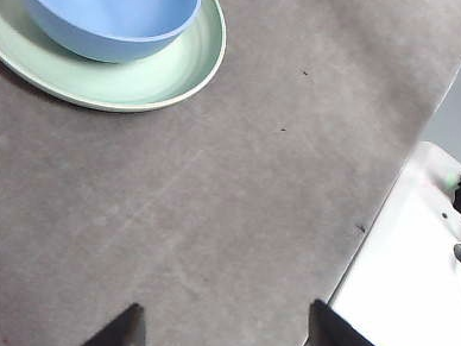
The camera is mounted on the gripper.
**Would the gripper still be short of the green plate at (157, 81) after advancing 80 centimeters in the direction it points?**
Nope

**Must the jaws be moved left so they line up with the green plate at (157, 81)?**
Yep

